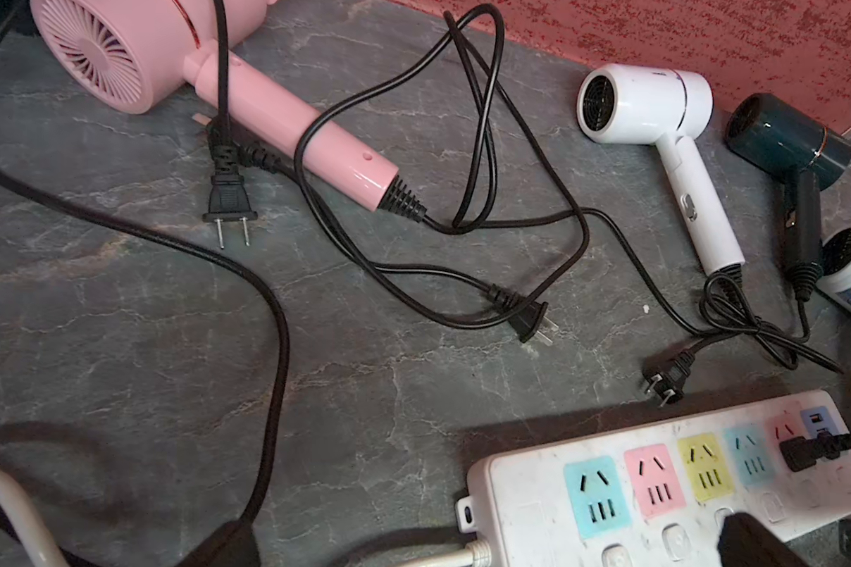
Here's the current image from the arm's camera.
Trimming the picture strip by strip from its top, does the white blow dryer @ x=640, y=106 survive longer than the power strip @ x=598, y=516? Format: JSON
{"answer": "no"}
Which is horizontally closer to the image's right edge, the pink blow dryer @ x=123, y=15 or the power strip @ x=598, y=516? Format: JSON
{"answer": "the power strip"}
When shrinking the frame from the right edge only, which survives the crop longest, the power strip @ x=598, y=516 or the pink blow dryer @ x=123, y=15? Format: JSON
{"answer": "the pink blow dryer"}
To tap the white blow dryer @ x=640, y=106 on the edge farthest from the gripper, which edge should the gripper aim for, left or right as seen by the camera? Format: JSON
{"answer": "right"}
